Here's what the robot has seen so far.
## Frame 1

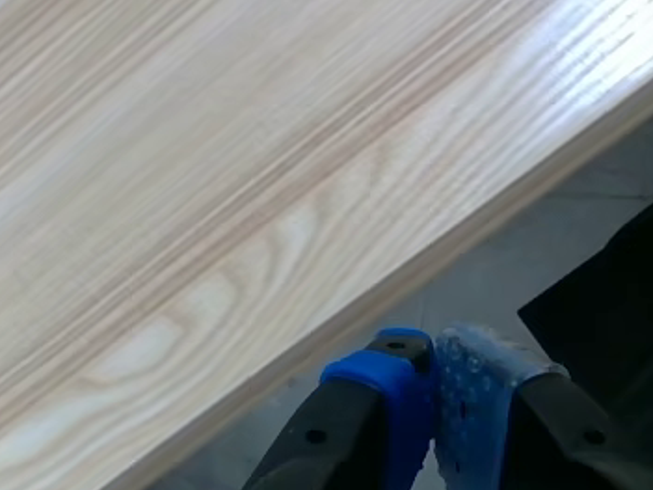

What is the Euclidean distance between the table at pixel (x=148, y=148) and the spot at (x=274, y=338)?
0.087 m.
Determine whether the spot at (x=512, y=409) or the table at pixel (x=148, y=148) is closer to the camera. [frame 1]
The spot at (x=512, y=409).
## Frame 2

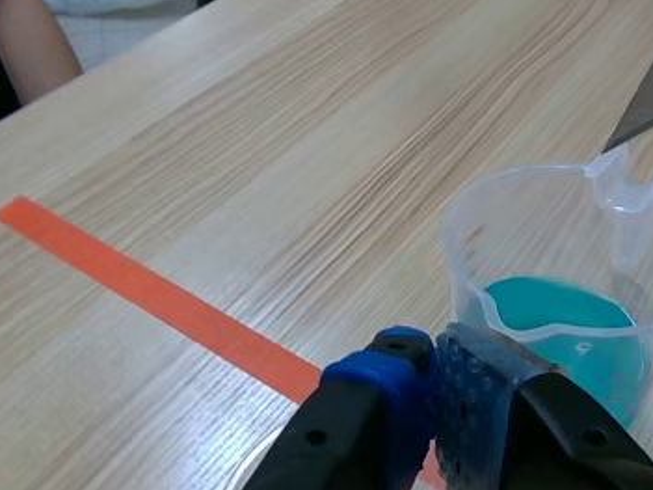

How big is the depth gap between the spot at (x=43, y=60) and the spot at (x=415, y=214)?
0.256 m.
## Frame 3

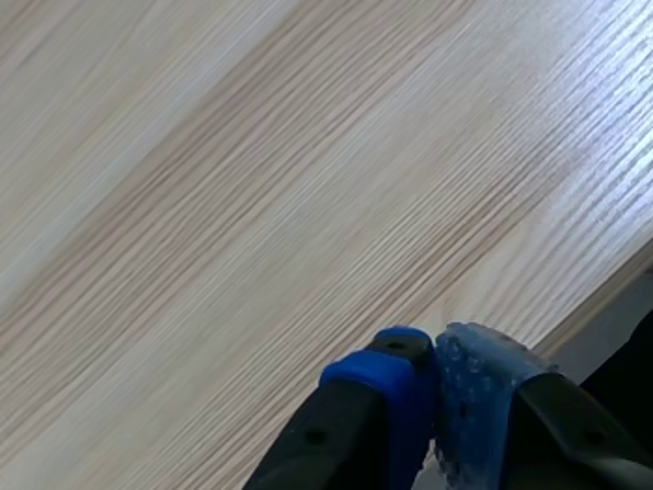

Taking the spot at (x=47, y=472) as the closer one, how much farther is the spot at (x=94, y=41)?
0.114 m.
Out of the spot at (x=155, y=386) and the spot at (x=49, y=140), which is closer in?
The spot at (x=155, y=386).
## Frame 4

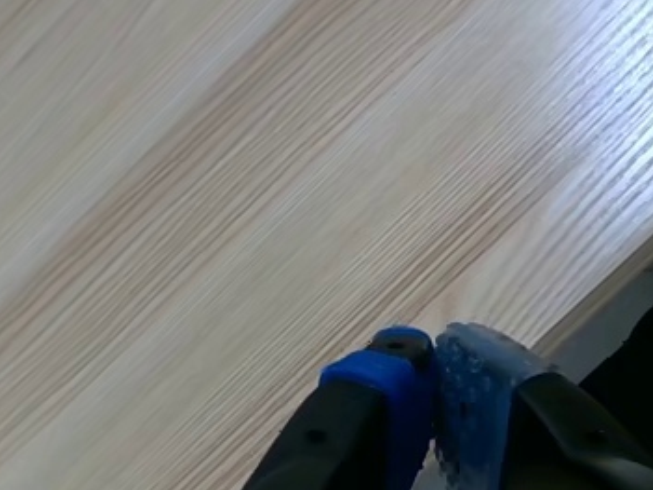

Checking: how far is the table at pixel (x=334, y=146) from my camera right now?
0.307 m.
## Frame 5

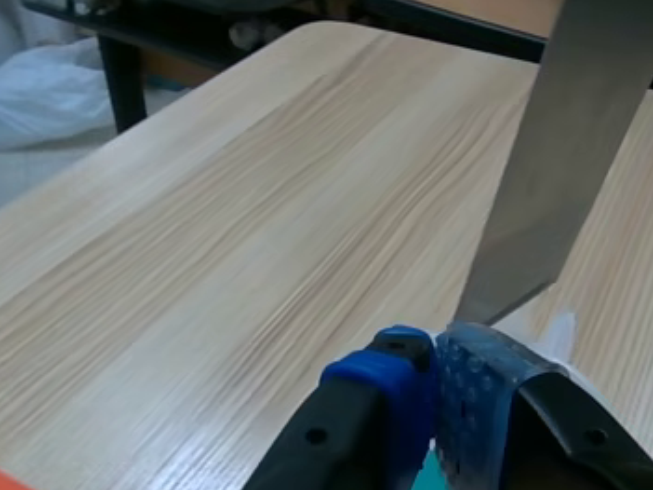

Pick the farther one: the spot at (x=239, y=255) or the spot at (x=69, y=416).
The spot at (x=239, y=255).
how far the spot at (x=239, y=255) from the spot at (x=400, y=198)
0.117 m.
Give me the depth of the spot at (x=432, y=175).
0.507 m.
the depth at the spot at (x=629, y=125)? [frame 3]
0.246 m.
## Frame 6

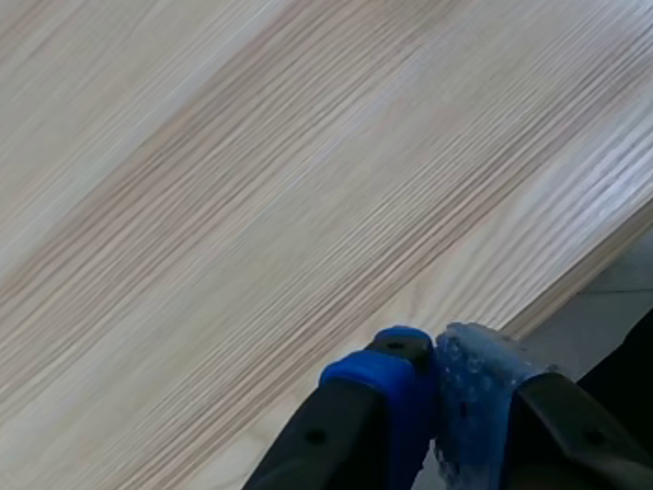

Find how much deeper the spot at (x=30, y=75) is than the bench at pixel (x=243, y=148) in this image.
0.123 m.
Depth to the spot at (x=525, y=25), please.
0.287 m.
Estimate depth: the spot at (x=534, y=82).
0.273 m.
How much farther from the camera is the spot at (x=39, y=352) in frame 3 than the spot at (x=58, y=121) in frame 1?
0.067 m.
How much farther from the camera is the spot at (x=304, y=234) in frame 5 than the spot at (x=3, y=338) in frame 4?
0.092 m.
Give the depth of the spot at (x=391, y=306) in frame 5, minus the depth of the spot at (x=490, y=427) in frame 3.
0.297 m.
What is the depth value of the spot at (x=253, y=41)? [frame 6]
0.366 m.
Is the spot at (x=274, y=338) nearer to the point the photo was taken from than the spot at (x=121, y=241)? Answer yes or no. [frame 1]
Yes.
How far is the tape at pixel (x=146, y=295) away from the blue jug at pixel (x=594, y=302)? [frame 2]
0.207 m.
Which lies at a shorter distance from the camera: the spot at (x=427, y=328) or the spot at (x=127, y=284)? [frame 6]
The spot at (x=427, y=328).
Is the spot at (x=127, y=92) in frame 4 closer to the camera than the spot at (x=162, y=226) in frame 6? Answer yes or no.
No.
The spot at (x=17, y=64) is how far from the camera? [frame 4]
0.455 m.
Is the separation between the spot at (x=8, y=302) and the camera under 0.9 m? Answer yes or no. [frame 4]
Yes.
